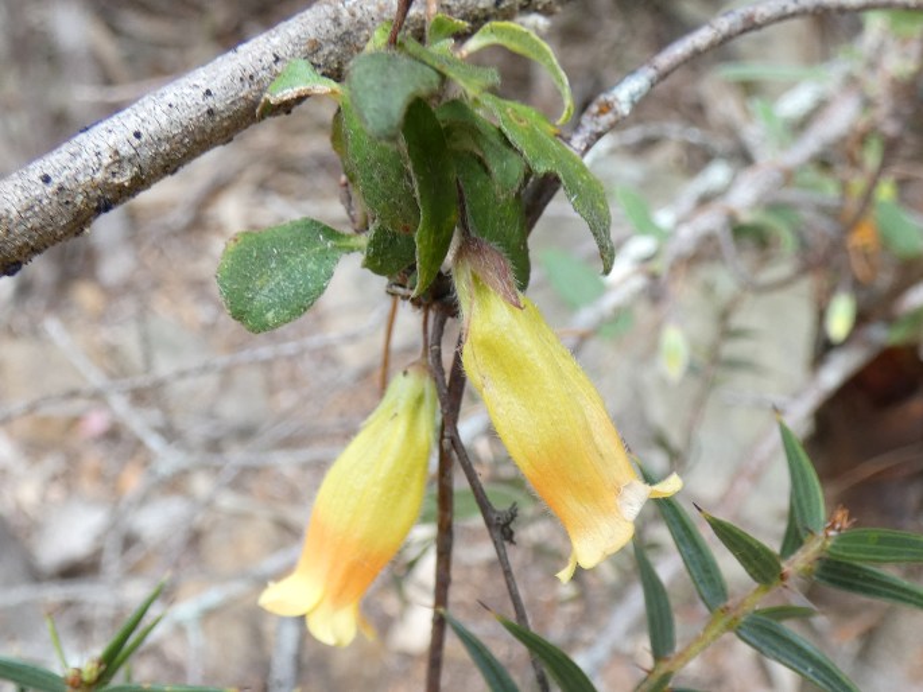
Tip to tip, the cluster of leaves at <415, 171> measures about 1.3 inches.
The width of the flower tube at <547, 413> is 0.4 inches.
The estimate for the length of the flower tube at <547, 413> is 1.1 inches.
